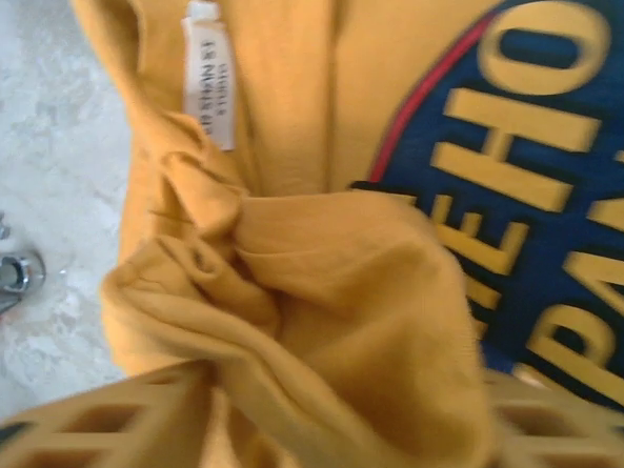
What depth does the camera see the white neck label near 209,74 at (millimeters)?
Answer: 129 millimeters, roughly.
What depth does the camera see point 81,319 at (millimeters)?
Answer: 267 millimeters, roughly.
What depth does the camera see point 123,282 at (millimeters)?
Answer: 94 millimeters, roughly.
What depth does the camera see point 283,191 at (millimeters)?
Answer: 133 millimeters, roughly.
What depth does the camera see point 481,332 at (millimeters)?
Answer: 107 millimeters, roughly.
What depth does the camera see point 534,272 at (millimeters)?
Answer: 94 millimeters, roughly.
